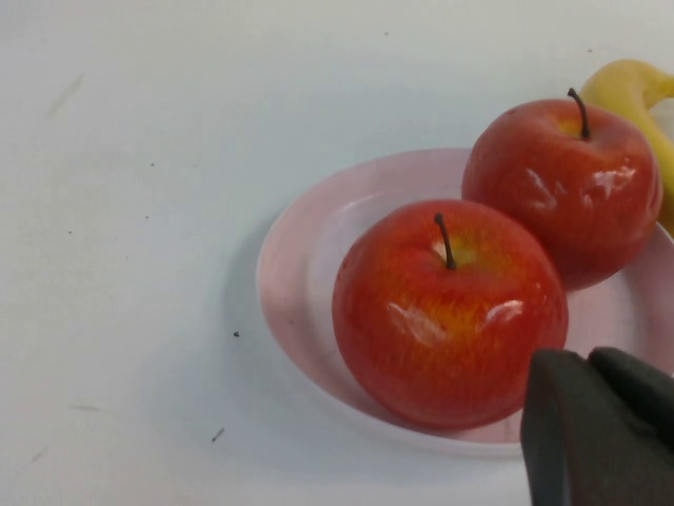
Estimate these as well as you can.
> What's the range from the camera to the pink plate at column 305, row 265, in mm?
302 mm
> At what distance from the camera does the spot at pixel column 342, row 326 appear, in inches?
8.2 in
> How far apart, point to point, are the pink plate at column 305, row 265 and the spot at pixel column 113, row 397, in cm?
10.2 cm
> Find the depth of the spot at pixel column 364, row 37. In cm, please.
50.5 cm
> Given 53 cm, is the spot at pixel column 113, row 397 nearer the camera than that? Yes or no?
yes
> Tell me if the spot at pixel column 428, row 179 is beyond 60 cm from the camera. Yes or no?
no
